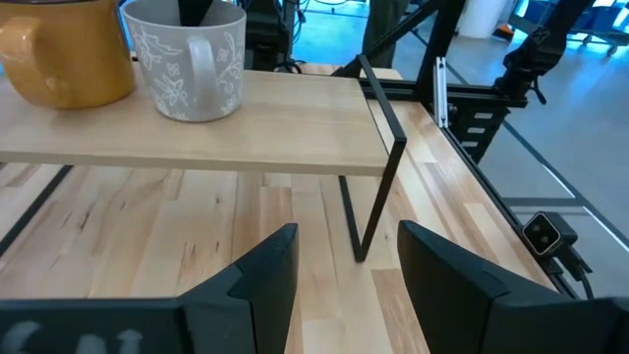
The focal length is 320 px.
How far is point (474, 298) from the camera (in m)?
0.062
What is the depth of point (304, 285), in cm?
35.3
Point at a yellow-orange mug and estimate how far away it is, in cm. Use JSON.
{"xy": [62, 53], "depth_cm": 26.2}
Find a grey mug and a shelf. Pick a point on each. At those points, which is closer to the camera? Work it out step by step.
Grey mug: pixel (192, 61), depth ≈ 25.4 cm
Shelf: pixel (296, 129), depth ≈ 32.3 cm
Compare the depths: 25.4 < 32.3
Answer: grey mug
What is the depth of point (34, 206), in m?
0.388
